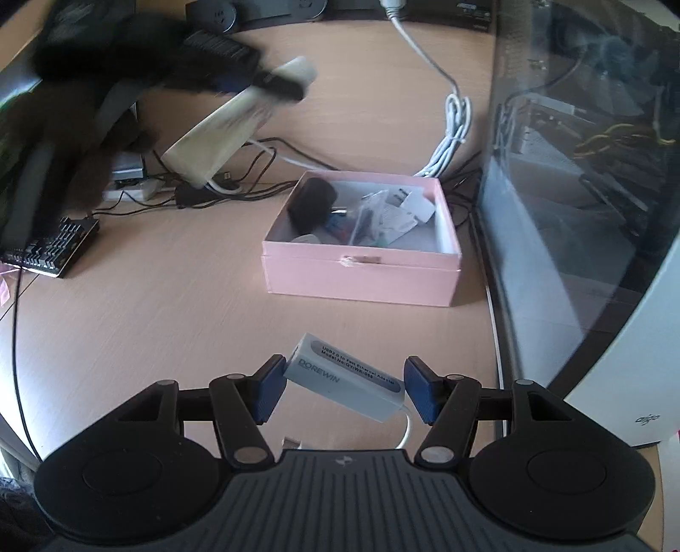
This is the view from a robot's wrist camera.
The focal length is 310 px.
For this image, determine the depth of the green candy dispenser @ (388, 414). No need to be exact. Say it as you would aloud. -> Can't see any green candy dispenser.
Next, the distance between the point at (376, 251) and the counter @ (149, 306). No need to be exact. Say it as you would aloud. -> Twenty-eight centimetres.
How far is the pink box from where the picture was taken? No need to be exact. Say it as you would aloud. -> Thirty-two centimetres.
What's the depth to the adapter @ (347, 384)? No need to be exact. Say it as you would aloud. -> Thirteen centimetres.
